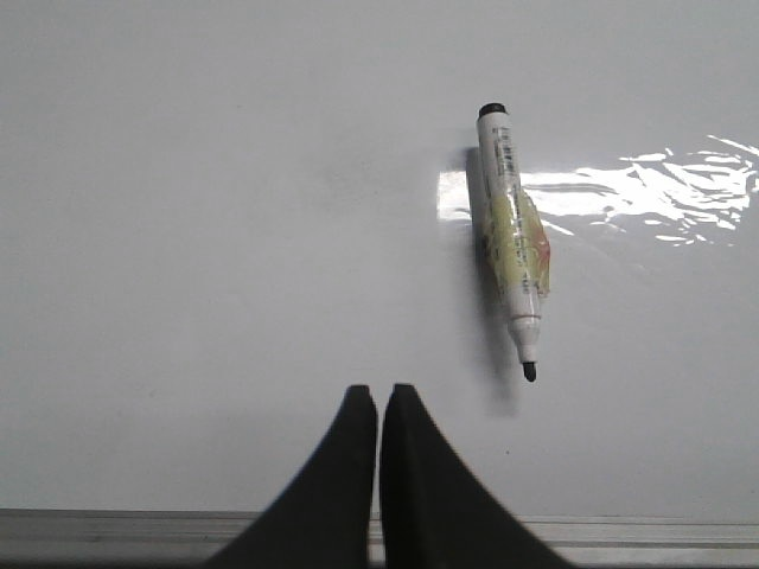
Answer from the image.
Input: Cutting the print down the middle and keeping only the right piece, would you still have most of the whiteboard at pixel (x=212, y=213)?
Output: No.
Input: A crop window starts centred on the image; to bring it closer to the marker at pixel (x=514, y=235), should it slide left or right?
Output: Right.
